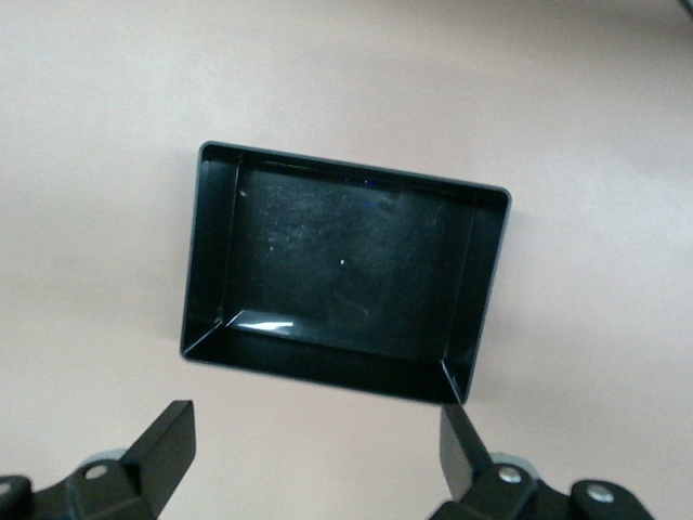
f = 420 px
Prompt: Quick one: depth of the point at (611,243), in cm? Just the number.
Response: 50.5

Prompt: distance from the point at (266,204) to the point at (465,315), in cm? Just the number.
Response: 27.2

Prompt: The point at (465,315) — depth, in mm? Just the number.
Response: 493

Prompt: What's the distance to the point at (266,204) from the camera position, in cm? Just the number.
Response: 51.0

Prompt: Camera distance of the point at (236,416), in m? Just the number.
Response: 0.561

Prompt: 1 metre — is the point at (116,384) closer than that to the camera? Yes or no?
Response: Yes.

